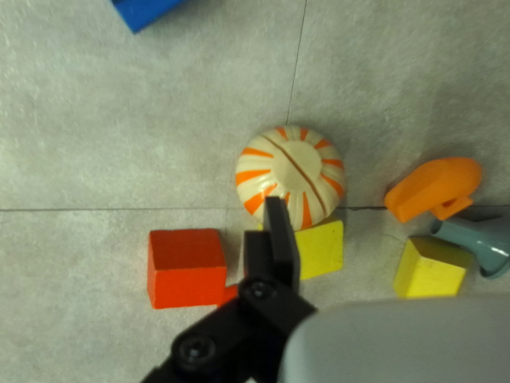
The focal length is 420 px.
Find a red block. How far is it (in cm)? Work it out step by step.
Location: (187, 269)
Endpoints: (187, 229), (192, 306)
Apparent span = sqrt((192 - 187)^2 + (306 - 229)^2) = 77 px
Actual span ≈ 4.3 cm
Distance from the camera = focal length * actual span / apparent span = 420 * 4.3 / 77 = 23.5 cm
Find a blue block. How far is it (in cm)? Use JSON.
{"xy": [151, 3], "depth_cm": 17.1}
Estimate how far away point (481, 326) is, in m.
0.075
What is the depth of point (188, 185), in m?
0.236
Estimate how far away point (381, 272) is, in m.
0.299
